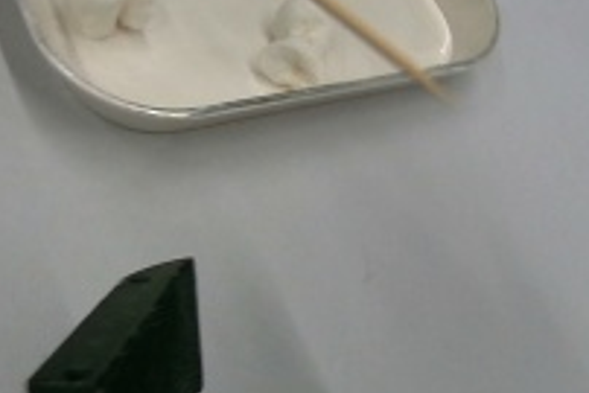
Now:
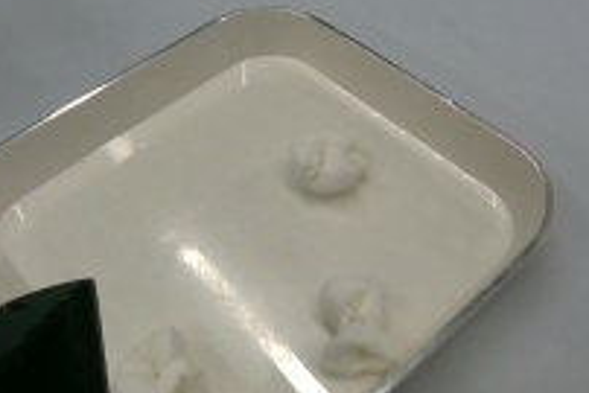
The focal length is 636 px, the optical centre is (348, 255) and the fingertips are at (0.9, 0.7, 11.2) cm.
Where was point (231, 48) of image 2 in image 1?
out of view
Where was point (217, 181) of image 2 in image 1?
out of view
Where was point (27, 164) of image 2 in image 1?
out of view
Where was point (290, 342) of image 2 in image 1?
[230, 32]
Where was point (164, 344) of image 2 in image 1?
out of view
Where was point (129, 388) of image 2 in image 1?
out of view
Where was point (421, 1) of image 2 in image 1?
out of view
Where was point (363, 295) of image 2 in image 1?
[319, 23]
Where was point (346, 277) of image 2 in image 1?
[310, 4]
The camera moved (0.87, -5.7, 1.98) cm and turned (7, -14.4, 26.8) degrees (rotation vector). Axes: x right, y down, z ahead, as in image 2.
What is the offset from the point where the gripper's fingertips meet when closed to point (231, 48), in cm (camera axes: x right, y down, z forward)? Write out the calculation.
Match in image 1: out of view, so can't triangulate
Depth by eye ~ 24.8 cm
Right of the camera = (x - centre x) * depth / focal length = (231 - 348) * 24.8 / 636 = -4.6 cm
Down from the camera = (y - centre y) * depth / focal length = (48 - 255) * 24.8 / 636 = -8.1 cm
Offset = (right, down, depth) - fingertips = (-4.6, -8.1, 24.8) - (0.9, 0.7, 11.2) = (-5.5, -8.8, 13.6) cm
Would closing now pinch that exact spot? no
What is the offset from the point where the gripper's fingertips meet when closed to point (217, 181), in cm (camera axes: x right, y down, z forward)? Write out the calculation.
Match in image 1: out of view, so can't triangulate
Depth by eye ~ 21.8 cm
Right of the camera = (x - centre x) * depth / focal length = (217 - 348) * 21.8 / 636 = -4.5 cm
Down from the camera = (y - centre y) * depth / focal length = (181 - 255) * 21.8 / 636 = -2.5 cm
Offset = (right, down, depth) - fingertips = (-4.5, -2.5, 21.8) - (0.9, 0.7, 11.2) = (-5.4, -3.2, 10.6) cm
Would closing now pinch that exact spot? no
